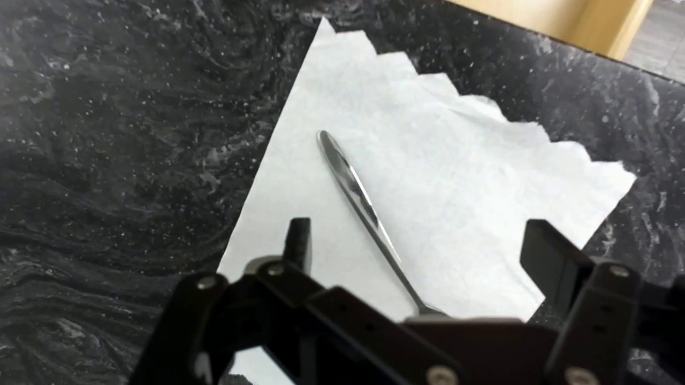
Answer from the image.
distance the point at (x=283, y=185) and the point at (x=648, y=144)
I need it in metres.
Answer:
around 0.210 m
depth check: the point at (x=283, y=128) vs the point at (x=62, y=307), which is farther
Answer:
the point at (x=62, y=307)
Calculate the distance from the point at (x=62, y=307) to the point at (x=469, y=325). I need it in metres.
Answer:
around 0.312 m
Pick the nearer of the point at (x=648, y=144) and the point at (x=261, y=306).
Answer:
the point at (x=261, y=306)
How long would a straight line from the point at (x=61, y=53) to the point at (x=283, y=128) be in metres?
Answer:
around 0.143 m
